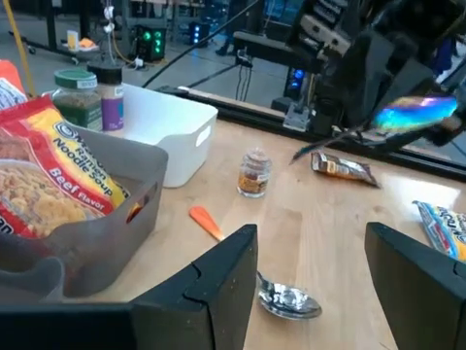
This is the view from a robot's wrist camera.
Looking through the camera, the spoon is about 0.271 metres away.
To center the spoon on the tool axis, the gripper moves 0.002 metres to the left and 0.137 metres down.
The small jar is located 0.313 metres from the end effector's fingertips.
